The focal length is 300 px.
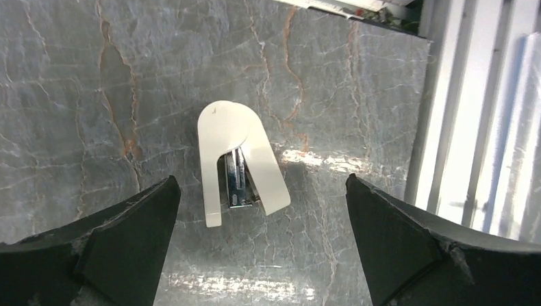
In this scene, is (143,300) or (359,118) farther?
(359,118)

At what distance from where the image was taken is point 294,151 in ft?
0.597

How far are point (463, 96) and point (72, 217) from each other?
254mm

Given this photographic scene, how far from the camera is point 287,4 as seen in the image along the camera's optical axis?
0.177m

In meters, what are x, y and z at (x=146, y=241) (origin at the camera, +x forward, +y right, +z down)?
(0.109, -0.046, 0.033)

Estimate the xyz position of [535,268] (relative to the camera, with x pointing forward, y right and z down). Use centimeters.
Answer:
(4.8, 4.2, 1.8)

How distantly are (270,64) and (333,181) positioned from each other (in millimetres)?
82

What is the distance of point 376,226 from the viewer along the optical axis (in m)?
0.112

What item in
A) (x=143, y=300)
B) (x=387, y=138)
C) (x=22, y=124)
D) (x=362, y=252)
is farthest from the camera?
(x=387, y=138)

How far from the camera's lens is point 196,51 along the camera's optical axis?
6.61 inches

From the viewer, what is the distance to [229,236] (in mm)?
177

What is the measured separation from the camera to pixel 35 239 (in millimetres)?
74

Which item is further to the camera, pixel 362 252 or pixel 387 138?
pixel 387 138

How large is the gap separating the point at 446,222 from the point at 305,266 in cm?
11.3

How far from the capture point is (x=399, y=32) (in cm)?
19.2

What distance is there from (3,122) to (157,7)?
102 millimetres

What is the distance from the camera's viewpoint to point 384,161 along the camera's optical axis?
7.65 inches

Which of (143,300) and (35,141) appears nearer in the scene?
(143,300)

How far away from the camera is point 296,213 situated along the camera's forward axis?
18.4 centimetres

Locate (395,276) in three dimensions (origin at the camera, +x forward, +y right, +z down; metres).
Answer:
(0.096, 0.040, 0.040)

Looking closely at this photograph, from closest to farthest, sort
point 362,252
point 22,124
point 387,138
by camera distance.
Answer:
point 362,252
point 22,124
point 387,138

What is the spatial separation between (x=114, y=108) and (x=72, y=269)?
0.375ft
